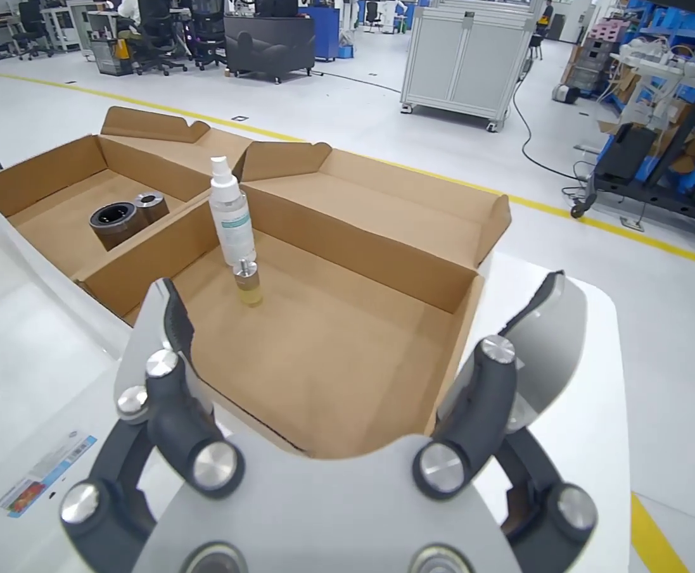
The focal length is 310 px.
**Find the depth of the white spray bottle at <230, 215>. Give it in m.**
0.32

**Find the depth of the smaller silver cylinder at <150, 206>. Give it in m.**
0.38

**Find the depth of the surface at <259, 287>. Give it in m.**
0.34

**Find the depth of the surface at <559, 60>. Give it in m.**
4.88

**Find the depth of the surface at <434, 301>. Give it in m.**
0.36

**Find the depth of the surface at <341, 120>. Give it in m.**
2.62

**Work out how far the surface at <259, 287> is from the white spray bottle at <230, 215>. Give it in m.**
0.09

